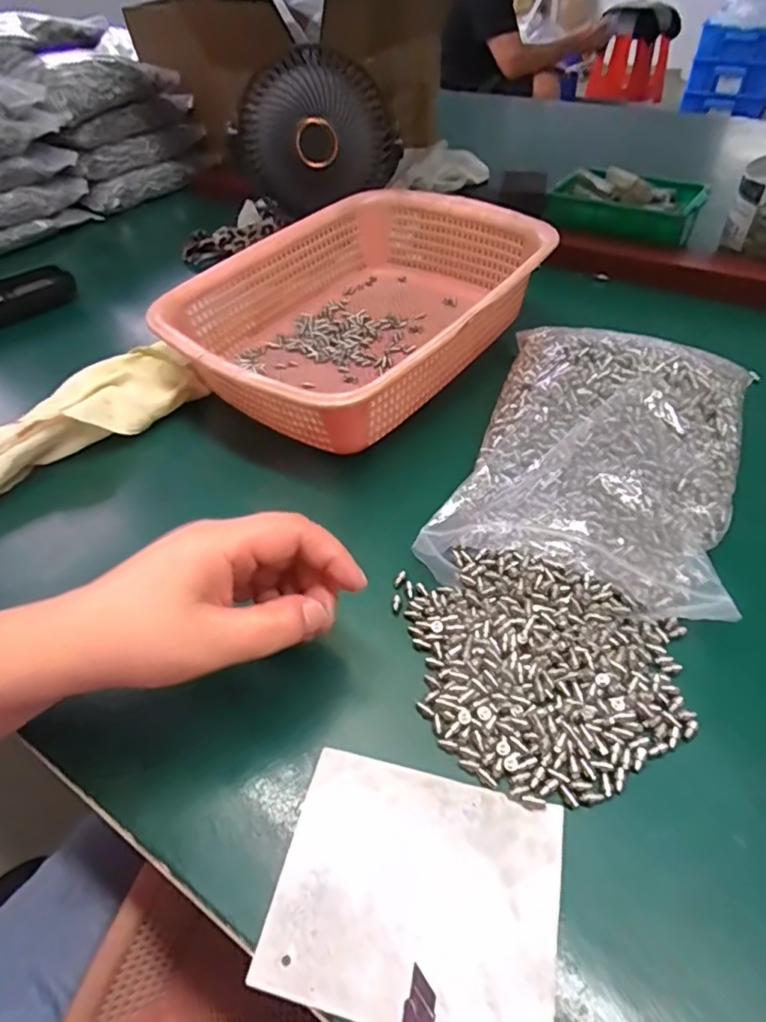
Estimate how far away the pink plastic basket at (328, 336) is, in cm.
46.9
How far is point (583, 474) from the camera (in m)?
0.33
